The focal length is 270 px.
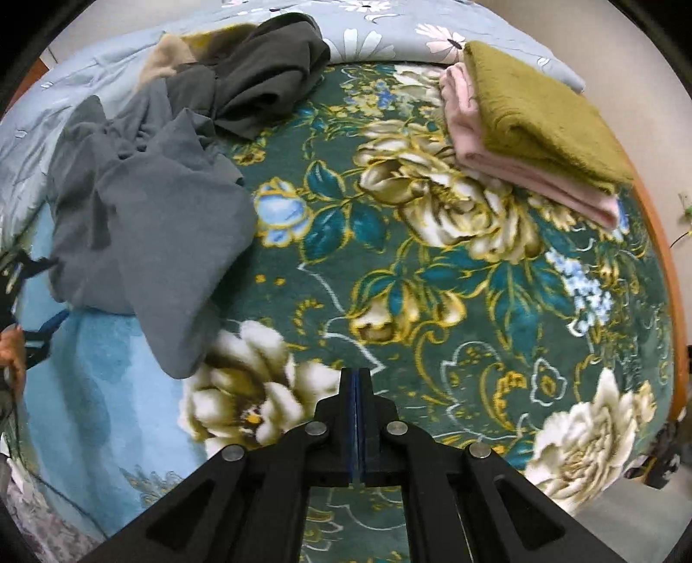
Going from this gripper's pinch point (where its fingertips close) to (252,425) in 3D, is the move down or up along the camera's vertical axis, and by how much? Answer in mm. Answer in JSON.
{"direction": "down", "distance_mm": 69}

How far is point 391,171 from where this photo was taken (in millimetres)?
247

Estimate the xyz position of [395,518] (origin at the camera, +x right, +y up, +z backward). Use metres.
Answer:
(0.042, -0.203, -0.185)

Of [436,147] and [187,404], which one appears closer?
[187,404]

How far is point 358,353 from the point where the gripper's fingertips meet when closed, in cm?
8.4

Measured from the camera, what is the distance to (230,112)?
0.239 metres

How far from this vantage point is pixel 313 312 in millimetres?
219

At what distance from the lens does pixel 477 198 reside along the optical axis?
24.6cm

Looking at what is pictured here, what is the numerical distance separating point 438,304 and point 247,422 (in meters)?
0.194

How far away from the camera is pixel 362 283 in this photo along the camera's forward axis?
0.737 feet

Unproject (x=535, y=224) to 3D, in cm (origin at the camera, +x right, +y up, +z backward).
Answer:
(21.4, 8.9, -24.3)

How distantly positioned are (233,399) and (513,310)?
0.888 ft

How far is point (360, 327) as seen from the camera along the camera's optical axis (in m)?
0.217

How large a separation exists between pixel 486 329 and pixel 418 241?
0.337 feet

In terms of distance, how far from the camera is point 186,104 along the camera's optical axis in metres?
0.208

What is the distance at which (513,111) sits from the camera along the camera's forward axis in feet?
0.519

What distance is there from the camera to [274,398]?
0.669 feet

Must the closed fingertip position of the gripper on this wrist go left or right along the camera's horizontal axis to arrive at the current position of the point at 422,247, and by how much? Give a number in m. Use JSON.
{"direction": "right", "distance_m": 0.065}

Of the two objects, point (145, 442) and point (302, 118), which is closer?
point (145, 442)

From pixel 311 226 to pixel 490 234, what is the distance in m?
0.179

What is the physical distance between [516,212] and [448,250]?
10.9cm

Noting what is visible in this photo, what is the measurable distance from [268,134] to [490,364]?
336 mm

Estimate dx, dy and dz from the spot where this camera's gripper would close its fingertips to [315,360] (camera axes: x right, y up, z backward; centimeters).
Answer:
(-3.0, -1.1, -8.2)

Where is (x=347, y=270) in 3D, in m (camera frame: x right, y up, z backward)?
(-0.002, 0.027, -0.227)
